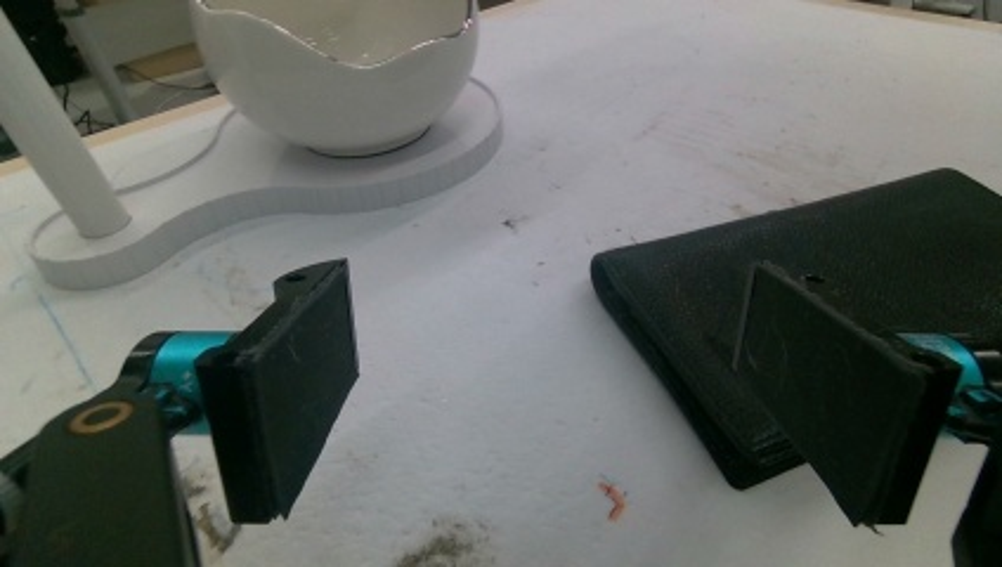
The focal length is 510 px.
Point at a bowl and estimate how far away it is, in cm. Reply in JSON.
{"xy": [343, 72], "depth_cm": 21.4}
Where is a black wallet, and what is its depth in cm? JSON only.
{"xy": [875, 261], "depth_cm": 19.4}
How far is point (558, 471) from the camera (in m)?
0.150
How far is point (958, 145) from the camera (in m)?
0.297
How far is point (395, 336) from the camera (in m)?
0.192
